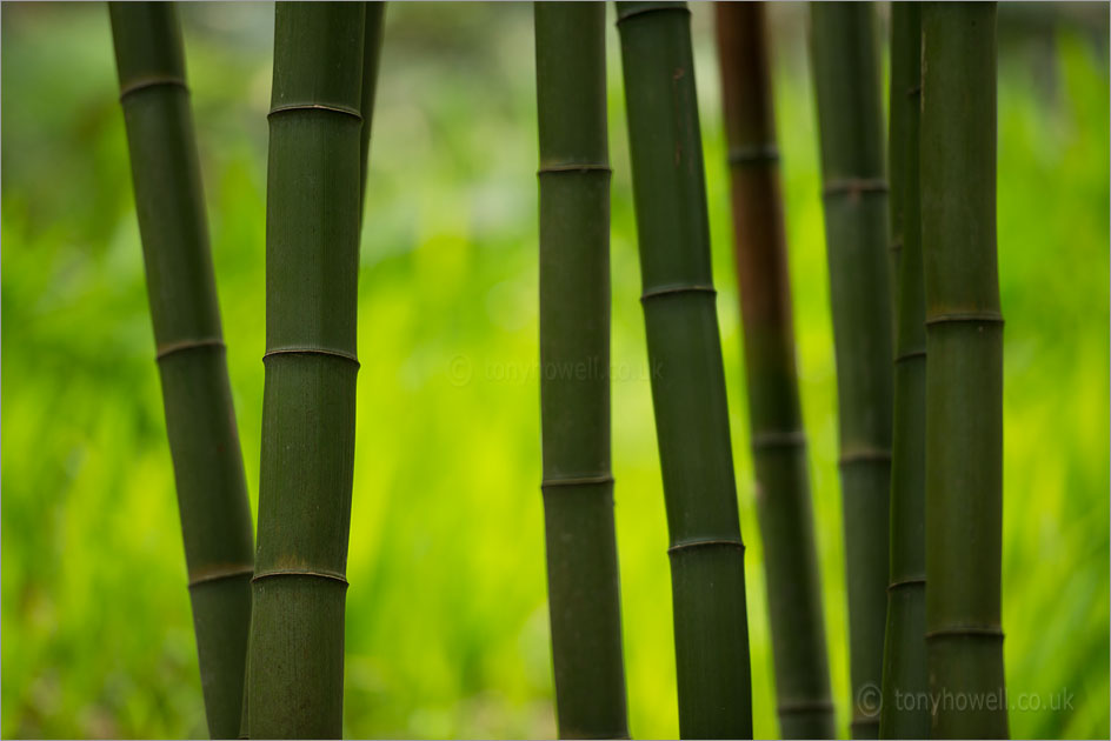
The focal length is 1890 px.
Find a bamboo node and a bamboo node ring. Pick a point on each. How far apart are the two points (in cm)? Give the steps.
Bamboo node: at (311, 353), depth: about 109.0 cm
Bamboo node ring: at (301, 574), depth: about 107.1 cm
Gap across the image: about 12.6 cm
Depth gap = 109.0 - 107.1 = 1.9 cm
Straight-line distance = sqrt(gap across the image^2 + depth gap^2) = sqrt(12.6^2 + 1.9^2) = 12.7 cm
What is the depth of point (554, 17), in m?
1.229
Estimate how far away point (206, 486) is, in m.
1.285
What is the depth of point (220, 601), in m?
1.282
